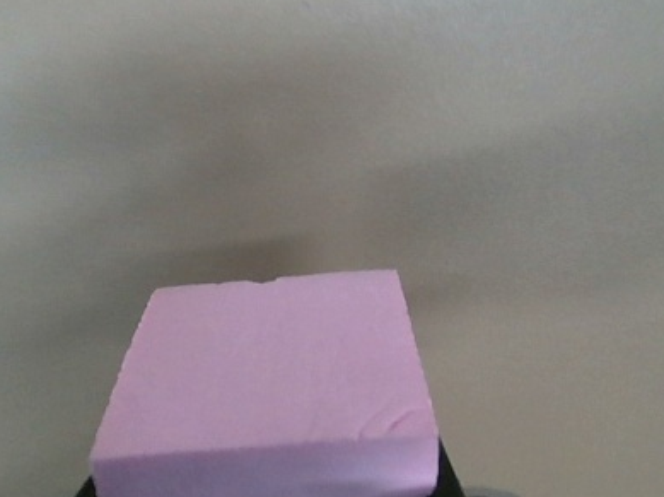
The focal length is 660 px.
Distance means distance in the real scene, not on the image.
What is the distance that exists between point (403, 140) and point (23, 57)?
5.29 inches

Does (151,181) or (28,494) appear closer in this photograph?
(151,181)

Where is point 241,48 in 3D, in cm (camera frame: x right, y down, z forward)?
(-3.1, -6.8, 22.0)

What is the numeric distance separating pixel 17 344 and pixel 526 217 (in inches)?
7.94

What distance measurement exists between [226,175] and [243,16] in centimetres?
5.6

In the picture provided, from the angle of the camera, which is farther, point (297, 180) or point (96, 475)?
point (297, 180)

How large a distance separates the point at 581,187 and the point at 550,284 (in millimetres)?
39

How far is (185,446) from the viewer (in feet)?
0.373

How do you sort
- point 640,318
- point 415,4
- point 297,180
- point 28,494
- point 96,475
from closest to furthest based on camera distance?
point 96,475, point 415,4, point 297,180, point 640,318, point 28,494

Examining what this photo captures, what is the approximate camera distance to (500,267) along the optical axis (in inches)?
9.81

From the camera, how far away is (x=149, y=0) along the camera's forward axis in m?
0.214

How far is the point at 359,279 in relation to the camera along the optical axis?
0.535 ft

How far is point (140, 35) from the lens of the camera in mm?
218

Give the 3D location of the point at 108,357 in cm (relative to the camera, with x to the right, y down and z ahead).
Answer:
(-8.9, 4.3, 26.3)

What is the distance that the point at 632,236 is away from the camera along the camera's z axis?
245 millimetres

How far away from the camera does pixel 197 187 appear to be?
0.238m

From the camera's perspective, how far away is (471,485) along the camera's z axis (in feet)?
0.938

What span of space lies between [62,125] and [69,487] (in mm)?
157

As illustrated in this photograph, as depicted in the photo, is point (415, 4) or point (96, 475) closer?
point (96, 475)

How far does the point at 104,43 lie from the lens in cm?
21.9

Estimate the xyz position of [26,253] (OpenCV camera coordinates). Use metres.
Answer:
(-0.115, 0.002, 0.247)

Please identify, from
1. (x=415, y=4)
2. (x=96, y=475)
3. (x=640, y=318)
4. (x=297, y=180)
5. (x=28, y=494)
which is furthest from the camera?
(x=28, y=494)
